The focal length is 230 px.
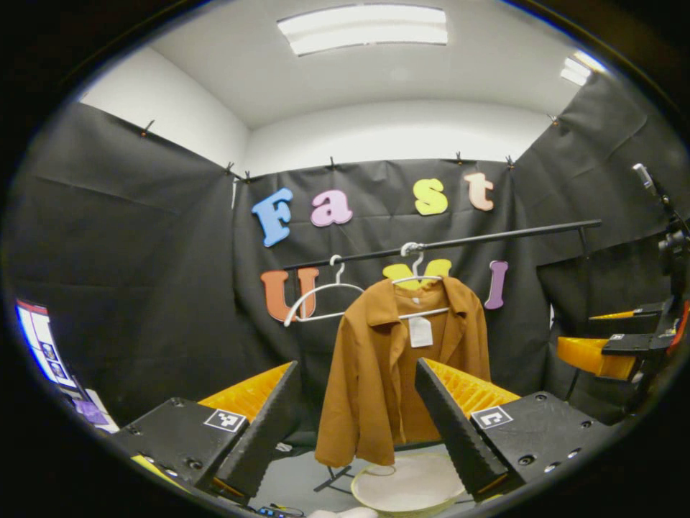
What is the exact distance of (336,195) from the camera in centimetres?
119.7

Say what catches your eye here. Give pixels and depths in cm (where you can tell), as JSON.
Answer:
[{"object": "brown jacket", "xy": [395, 367], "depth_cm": 42.8}, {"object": "black rail", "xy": [474, 239], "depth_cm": 43.0}, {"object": "white hanger", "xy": [418, 279]}]

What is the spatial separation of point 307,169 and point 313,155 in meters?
0.645

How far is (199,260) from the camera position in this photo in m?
0.909

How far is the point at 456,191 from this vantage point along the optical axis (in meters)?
1.098

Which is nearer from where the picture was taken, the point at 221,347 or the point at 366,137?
the point at 221,347

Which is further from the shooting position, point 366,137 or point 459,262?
point 366,137

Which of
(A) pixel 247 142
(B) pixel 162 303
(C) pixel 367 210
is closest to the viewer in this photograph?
(B) pixel 162 303

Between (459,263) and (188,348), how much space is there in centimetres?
130.3

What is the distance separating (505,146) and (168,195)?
2.209 meters

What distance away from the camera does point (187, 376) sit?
2.195ft

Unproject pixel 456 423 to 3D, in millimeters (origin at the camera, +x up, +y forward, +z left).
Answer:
(-81, 66, -47)

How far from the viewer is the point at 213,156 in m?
1.529

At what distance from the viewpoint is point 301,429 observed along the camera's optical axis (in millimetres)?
946

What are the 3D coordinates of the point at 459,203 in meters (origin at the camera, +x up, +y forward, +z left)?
(0.341, 1.082, -0.605)

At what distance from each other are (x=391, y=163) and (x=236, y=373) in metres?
1.519

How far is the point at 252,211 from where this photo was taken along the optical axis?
121.2 centimetres

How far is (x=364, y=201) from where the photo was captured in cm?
117.3
